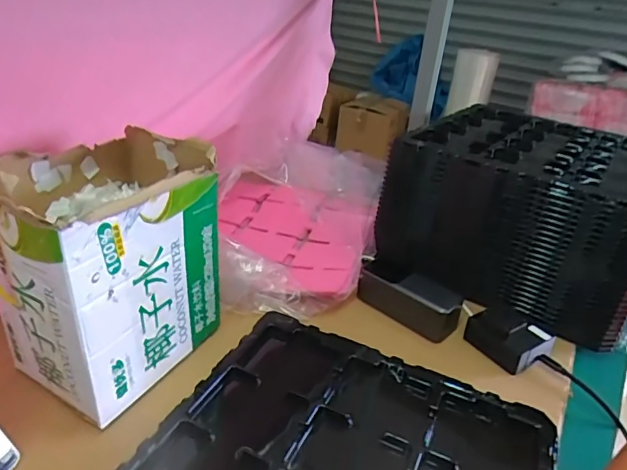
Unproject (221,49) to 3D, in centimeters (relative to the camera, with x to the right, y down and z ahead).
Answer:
(-20.1, -40.3, 105.5)

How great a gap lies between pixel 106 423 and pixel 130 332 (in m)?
0.089

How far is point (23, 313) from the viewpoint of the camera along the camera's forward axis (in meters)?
0.425

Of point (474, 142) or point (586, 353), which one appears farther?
point (474, 142)

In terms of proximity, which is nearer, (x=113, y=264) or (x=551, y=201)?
(x=113, y=264)

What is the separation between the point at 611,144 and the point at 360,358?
1.889 feet

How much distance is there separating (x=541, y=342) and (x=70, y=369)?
49.8 cm

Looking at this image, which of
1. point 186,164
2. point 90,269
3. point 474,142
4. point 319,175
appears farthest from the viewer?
point 319,175

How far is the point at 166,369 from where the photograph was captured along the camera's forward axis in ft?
1.678

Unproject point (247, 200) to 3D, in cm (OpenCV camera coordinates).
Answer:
(-11.9, -6.1, 87.1)

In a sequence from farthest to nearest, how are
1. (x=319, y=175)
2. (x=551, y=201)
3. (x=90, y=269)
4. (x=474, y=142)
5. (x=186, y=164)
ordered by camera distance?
1. (x=319, y=175)
2. (x=474, y=142)
3. (x=551, y=201)
4. (x=186, y=164)
5. (x=90, y=269)

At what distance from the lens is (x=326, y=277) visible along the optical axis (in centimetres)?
68.7

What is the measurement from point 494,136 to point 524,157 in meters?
0.069

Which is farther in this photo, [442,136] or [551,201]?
[442,136]

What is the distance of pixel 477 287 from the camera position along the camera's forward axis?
68.1 centimetres

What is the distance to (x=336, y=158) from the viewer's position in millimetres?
865

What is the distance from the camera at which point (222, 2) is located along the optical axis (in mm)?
932

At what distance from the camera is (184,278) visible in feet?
1.634

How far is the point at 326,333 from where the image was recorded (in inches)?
22.92

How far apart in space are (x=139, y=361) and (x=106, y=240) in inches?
5.53

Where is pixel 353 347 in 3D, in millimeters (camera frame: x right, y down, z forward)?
(45, 130, 563)

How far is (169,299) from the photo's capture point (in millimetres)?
486

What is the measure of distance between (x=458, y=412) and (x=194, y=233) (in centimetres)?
32.5
